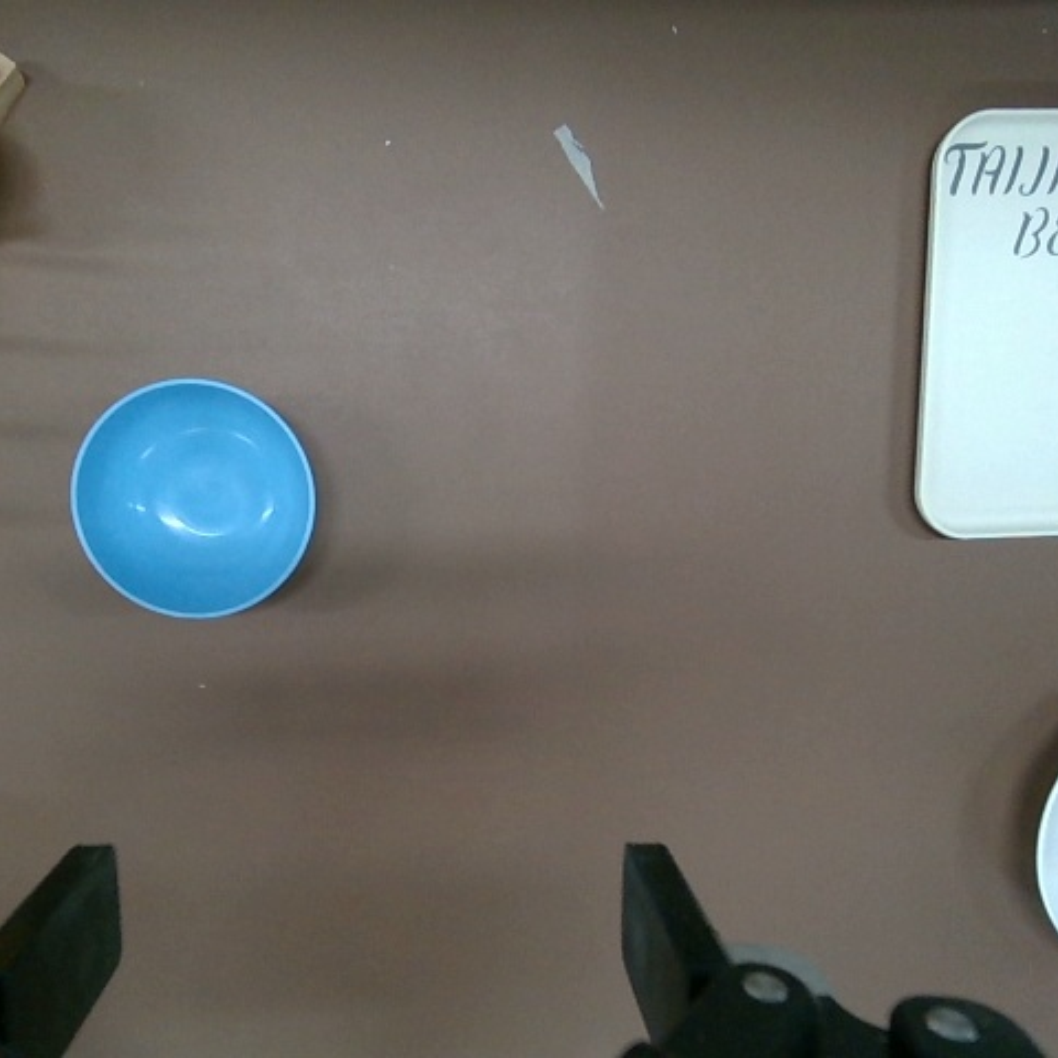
(1) From the viewpoint of someone looking back toward the camera, is the blue bowl near (192, 479) on their left or right?
Solution: Right.
(2) Is the left half of the image free of the plate near (1021, 450)?
Solution: Yes.
